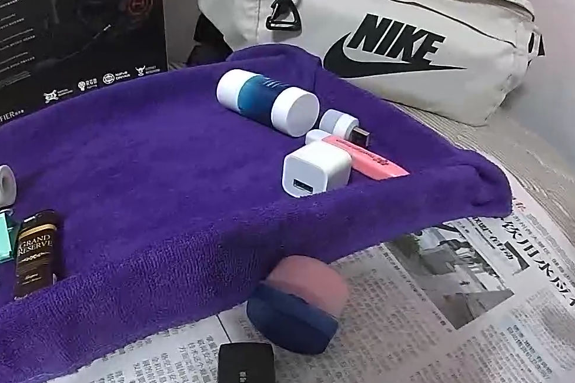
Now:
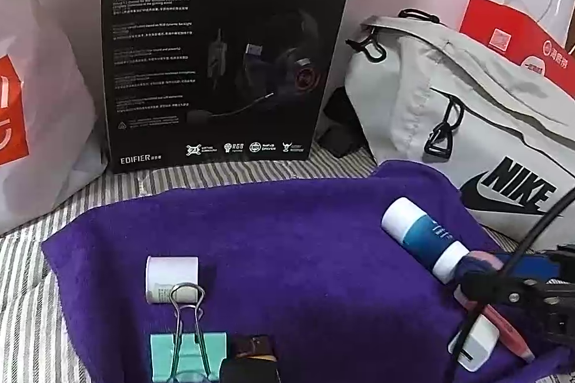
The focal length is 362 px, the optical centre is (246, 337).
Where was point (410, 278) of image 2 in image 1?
[251, 140]
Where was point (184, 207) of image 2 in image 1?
[17, 133]
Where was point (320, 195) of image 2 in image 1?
[145, 91]
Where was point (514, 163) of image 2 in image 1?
[380, 18]
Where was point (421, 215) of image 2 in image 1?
[251, 76]
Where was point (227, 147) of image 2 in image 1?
[81, 86]
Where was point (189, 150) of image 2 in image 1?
[46, 98]
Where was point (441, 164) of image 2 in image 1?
[295, 39]
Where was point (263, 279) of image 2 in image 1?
[76, 172]
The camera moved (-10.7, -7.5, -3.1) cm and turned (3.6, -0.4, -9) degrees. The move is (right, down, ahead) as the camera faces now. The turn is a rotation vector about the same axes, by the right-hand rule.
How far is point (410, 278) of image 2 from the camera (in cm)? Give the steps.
Match in image 1: (251, 140)
Lens distortion: too large to triangulate
Estimated depth ≈ 26.2 cm
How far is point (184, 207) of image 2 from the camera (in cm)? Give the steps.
Match in image 1: (17, 133)
Lens distortion: too large to triangulate
Estimated depth ≈ 24.2 cm
